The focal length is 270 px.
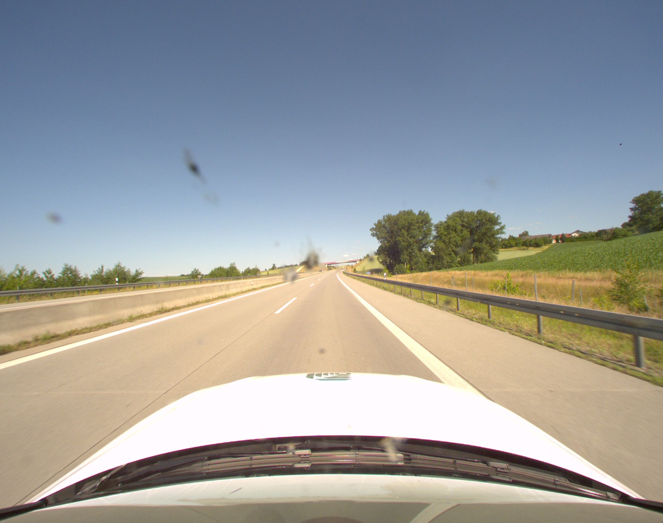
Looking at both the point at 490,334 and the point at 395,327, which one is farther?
the point at 395,327

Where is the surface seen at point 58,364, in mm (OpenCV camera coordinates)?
(-4671, 1736, 4529)

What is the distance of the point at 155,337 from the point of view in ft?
20.6

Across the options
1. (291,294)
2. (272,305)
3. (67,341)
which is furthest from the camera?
(291,294)

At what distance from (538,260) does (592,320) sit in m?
61.0

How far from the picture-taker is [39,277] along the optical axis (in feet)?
78.6

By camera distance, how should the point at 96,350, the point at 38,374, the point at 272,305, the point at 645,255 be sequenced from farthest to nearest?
1. the point at 645,255
2. the point at 272,305
3. the point at 96,350
4. the point at 38,374

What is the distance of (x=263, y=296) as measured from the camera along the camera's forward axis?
16832 mm

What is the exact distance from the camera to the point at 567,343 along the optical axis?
560 cm

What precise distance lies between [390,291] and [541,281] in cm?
1899

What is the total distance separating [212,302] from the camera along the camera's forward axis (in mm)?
14158

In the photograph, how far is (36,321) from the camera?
20.0 ft

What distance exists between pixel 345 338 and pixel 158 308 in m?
8.28

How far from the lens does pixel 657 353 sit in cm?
477

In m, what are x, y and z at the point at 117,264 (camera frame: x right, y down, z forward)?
(-25.86, 0.33, 32.43)

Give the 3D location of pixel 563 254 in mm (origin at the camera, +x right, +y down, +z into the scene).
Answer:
(47719, -1452, 57989)

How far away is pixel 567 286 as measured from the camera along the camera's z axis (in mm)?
24497

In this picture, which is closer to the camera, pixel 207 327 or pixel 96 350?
pixel 96 350

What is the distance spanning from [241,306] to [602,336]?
11568mm

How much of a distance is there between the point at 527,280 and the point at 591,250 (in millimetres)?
39477

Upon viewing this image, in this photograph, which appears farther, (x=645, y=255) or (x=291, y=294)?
(x=645, y=255)

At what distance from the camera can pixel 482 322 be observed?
7.77 meters

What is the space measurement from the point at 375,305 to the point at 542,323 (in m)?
5.85
